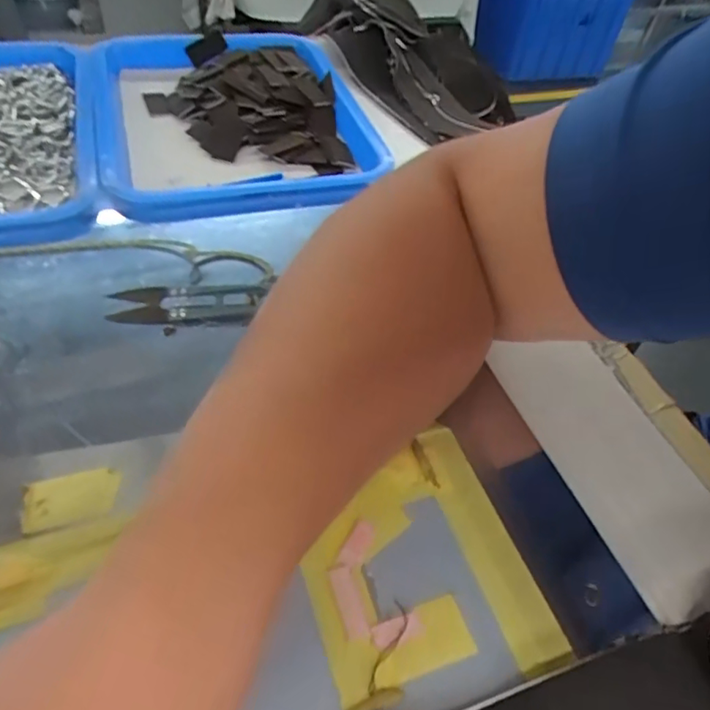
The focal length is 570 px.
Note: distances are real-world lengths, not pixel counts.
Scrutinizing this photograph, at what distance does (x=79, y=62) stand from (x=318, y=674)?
542 millimetres

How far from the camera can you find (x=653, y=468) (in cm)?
32.2

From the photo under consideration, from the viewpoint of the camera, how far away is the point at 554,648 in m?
0.235

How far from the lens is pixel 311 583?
240 mm

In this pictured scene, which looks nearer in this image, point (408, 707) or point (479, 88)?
point (408, 707)

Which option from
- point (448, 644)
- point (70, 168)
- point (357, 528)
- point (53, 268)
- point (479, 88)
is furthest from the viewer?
point (479, 88)

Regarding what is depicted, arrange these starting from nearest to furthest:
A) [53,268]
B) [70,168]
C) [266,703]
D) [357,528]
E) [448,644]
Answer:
[266,703], [448,644], [357,528], [53,268], [70,168]

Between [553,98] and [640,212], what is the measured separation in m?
2.599

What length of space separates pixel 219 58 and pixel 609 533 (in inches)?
21.40

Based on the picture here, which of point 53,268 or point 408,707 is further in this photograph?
point 53,268

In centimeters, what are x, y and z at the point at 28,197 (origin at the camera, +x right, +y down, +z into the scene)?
(-23.5, -11.3, 41.0)

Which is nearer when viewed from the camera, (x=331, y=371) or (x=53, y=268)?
(x=331, y=371)

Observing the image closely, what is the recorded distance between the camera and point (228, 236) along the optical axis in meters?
0.393

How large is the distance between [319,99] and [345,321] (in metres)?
0.367

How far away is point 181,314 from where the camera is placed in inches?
13.21

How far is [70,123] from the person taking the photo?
18.41 inches

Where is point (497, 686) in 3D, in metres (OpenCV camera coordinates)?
(0.056, 0.131, 0.225)

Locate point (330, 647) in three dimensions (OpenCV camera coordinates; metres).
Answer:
(-0.010, 0.116, 0.226)

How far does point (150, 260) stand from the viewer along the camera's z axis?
36.8 cm

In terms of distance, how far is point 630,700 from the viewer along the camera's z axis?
21.7 cm

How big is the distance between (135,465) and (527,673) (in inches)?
7.55

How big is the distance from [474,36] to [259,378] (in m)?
2.592

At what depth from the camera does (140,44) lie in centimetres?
55.9
